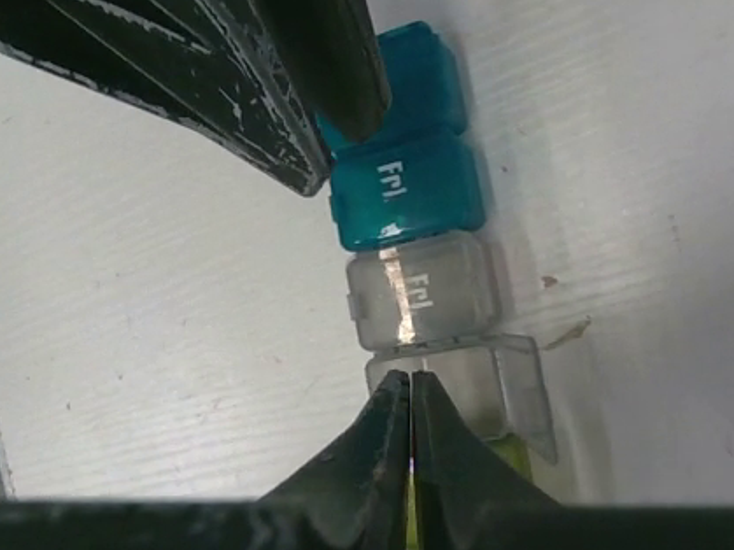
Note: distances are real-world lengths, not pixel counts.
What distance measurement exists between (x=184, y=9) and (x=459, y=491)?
0.324 ft

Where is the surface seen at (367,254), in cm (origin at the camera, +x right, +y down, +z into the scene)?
(0.0, -0.6, 19.2)

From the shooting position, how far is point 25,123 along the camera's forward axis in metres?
0.281

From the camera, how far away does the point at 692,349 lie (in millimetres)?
176

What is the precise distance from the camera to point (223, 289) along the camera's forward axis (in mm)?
240

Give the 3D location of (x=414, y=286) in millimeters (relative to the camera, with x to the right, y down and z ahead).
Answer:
(13, 3, 186)

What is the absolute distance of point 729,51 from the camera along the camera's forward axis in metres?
0.174

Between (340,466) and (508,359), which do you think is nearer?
(340,466)

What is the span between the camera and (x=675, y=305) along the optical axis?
17.8cm

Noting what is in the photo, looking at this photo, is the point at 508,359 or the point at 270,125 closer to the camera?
the point at 270,125

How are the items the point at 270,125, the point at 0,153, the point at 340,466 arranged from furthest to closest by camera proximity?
the point at 0,153 > the point at 270,125 > the point at 340,466

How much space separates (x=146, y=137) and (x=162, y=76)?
11.6 cm

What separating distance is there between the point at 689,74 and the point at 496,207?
6.3cm

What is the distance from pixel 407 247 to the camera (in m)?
0.187

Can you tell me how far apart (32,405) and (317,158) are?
19.7 centimetres

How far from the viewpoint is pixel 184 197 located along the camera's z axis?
9.75 inches

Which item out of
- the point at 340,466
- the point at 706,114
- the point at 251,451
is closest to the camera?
the point at 340,466

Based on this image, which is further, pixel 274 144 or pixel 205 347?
pixel 205 347

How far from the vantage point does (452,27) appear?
20.7 centimetres

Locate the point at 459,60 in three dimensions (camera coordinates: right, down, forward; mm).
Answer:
(28, -64, 205)

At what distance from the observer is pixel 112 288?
0.261m

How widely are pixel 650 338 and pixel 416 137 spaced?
0.084 m

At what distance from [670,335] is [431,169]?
7.9cm
